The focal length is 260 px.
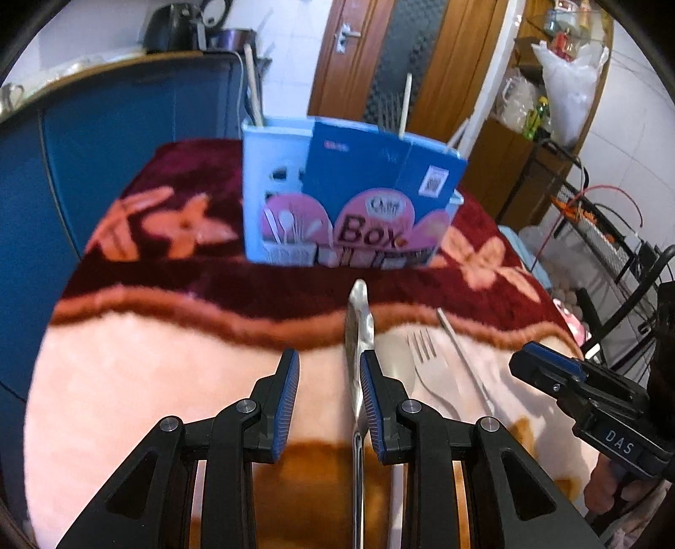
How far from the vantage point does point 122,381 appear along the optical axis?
0.117 m

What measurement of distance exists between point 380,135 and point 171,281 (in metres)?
0.181

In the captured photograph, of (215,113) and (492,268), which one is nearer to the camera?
(492,268)

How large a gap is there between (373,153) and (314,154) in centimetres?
3.8

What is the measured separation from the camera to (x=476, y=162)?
3.415 feet

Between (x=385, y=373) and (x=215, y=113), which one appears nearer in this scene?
(x=385, y=373)

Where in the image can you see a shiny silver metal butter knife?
(359, 320)

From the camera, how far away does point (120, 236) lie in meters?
0.202

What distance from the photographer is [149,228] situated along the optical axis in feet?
0.696

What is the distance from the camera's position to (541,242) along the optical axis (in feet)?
1.562

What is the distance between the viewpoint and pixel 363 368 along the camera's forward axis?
103 mm

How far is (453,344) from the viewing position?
19.0 centimetres

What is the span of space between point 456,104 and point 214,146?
132.3 centimetres

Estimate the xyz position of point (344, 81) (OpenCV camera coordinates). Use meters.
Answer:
(0.064, -1.067, 1.027)

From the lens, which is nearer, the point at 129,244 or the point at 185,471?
the point at 185,471

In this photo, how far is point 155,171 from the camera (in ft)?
0.921

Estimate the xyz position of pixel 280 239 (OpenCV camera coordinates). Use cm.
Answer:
(-3.9, -3.8, 19.4)

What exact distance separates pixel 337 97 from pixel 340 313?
1369 millimetres
